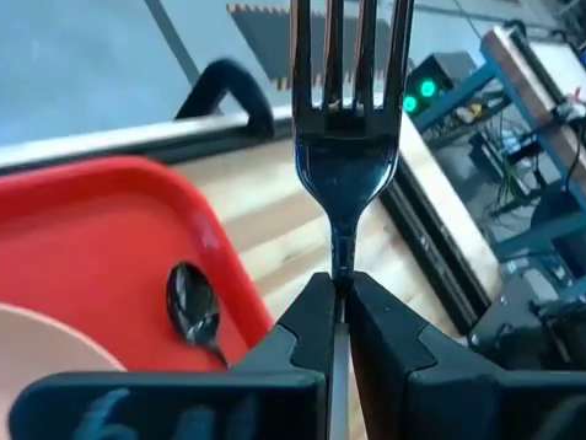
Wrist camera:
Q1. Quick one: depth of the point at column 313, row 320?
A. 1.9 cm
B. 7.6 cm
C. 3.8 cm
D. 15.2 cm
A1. B

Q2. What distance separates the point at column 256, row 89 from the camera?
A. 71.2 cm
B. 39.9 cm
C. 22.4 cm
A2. B

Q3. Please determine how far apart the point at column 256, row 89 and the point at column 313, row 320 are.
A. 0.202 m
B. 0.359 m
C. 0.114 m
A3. B

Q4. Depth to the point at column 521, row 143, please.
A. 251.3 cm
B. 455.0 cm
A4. A

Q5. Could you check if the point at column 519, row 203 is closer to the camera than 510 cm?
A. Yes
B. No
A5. A

